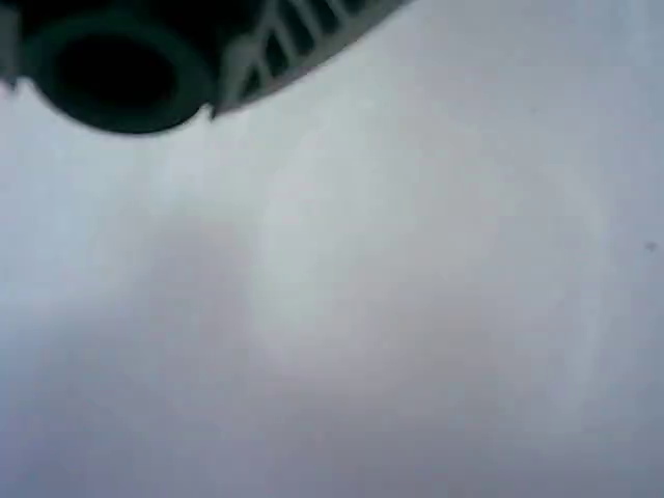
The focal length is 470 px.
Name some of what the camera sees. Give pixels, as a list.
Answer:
- black sleeve (115, 72)

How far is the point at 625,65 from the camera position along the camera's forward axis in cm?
14.8

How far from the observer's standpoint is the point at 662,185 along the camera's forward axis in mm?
163
